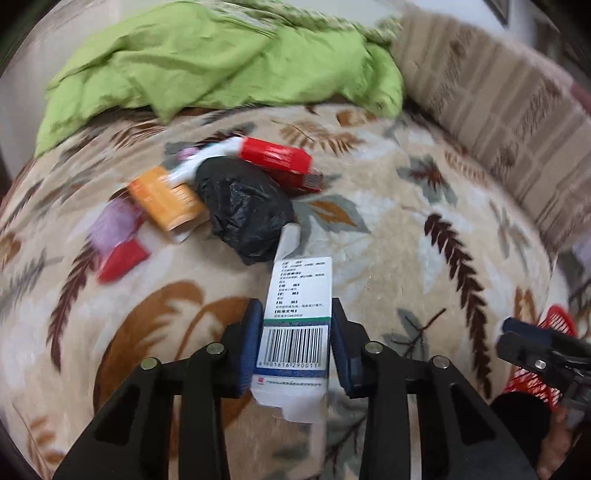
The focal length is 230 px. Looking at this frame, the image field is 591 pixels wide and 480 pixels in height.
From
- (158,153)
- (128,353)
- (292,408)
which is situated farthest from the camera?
(158,153)

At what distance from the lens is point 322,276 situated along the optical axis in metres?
0.119

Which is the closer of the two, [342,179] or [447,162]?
[342,179]

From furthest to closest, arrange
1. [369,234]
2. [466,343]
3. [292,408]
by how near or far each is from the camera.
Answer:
[369,234] > [466,343] > [292,408]

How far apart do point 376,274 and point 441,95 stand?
2.036 ft

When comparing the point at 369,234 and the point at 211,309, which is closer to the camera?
the point at 211,309

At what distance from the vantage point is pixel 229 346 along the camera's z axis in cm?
8.1

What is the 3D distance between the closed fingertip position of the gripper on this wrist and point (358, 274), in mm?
78

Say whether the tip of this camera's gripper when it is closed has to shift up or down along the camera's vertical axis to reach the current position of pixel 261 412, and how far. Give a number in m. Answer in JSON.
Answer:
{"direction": "down", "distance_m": 0.064}

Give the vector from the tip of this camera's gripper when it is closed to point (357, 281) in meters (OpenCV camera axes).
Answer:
(0.051, -0.006, 0.050)

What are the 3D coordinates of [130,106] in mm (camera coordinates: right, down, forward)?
(-337, -287, 305)

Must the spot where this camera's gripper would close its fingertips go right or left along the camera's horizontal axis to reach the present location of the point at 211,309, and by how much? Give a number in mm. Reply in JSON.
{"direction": "left", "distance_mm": 59}

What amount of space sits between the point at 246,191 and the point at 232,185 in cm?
1.3

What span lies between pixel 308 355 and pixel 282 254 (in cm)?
6.7

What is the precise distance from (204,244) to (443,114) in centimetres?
70.2

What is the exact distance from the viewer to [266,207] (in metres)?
0.159

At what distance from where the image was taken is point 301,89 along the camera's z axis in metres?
0.451

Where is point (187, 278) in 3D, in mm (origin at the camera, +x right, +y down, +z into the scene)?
(-85, 25, 164)

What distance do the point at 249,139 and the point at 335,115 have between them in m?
0.358

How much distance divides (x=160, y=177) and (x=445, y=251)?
0.319 metres

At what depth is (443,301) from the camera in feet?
0.561

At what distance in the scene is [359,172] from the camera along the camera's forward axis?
293 millimetres

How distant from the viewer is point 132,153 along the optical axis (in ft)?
0.892

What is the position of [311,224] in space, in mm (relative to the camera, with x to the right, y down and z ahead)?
(16, -21, 219)

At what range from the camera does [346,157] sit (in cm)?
31.6

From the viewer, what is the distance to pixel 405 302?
0.555 ft
